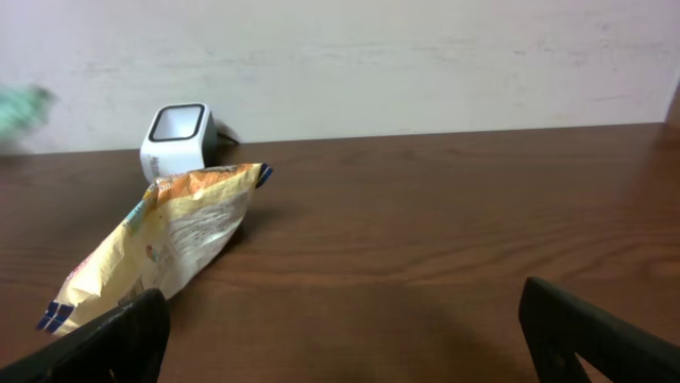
### Where's the small packet @ (173, 233) relative to the claw, left or right?
Left.

### Give the along-axis distance from the fingertip plane to the small packet @ (173, 233). Round it.
0.19 m.

